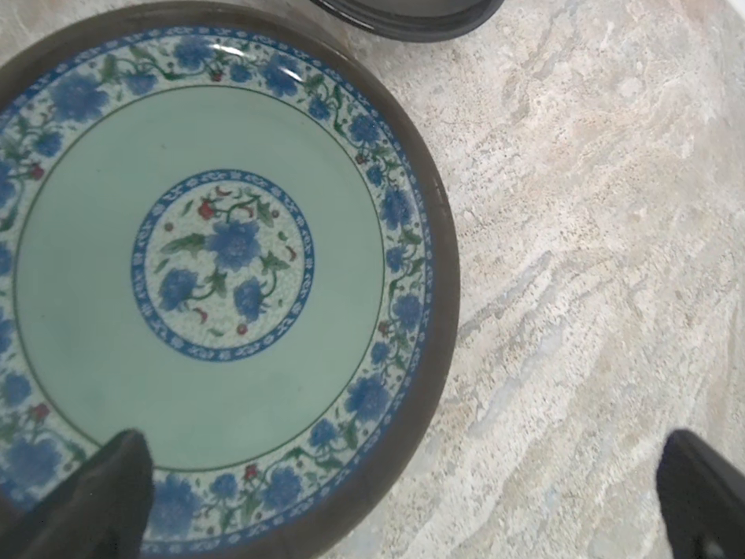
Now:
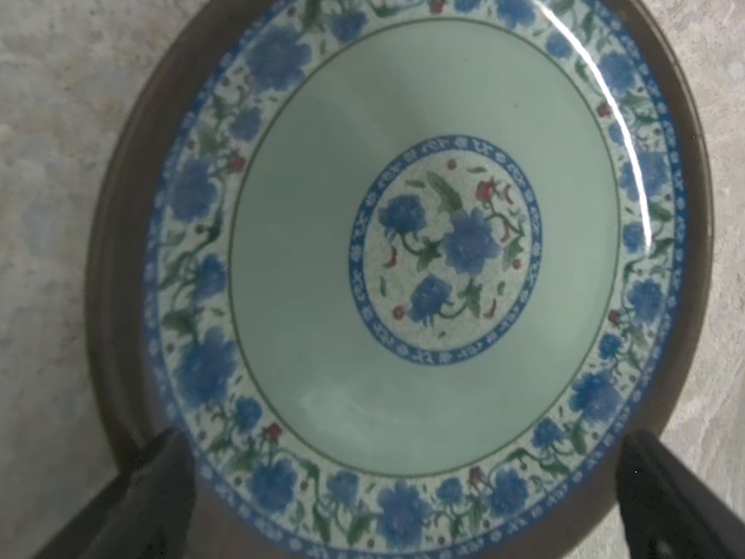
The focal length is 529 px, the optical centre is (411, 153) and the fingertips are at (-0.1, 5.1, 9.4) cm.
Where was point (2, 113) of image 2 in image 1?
out of view
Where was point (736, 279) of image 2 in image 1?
[675, 297]
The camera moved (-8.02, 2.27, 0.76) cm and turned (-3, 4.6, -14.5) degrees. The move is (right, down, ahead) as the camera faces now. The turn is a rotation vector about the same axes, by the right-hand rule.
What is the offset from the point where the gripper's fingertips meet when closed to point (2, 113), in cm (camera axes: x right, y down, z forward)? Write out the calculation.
Same point in image 1: out of view, so can't triangulate
Depth ≈ 9.1 cm
Right of the camera = (x - centre x) × depth / focal length = (2 - 411) × 9.1 / 529 = -7.0 cm
Down from the camera = (y - centre y) × depth / focal length = (113 - 153) × 9.1 / 529 = -0.7 cm
From the fingertips = (right, down, depth) - fingertips = (-7.0, -0.7, 9.1) - (-0.1, 5.1, 9.4) = (-6.9, -5.8, -0.3) cm
Between the fingers? no
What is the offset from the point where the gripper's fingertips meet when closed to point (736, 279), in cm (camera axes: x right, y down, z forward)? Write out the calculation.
Same point in image 1: (675, 297)
Lens distortion: small
With the camera's turn undone = (675, 297) rotated by (3, -4.6, 14.5) degrees = (582, 317)
Parallax in x = 582 - 736 = -154 px
Pixels from centre = 582 - 411 = 171 px
Depth = (focal length × move right - pixels from centre × move ahead) / parallax = (529 × (-8.02) - 171 × 0.76) / (-154) = (-4242.58 - 129.96) / (-154) = -4372.54 / (-154) = 28.4 cm
Right of the camera ≈ 17.5 cm
Down from the camera ≈ 6.3 cm
From the fingertips = (right, down, depth) - fingertips = (17.5, 6.3, 28.4) - (-0.1, 5.1, 9.4) = (17.6, 1.2, 19.0) cm
Between the fingers? no
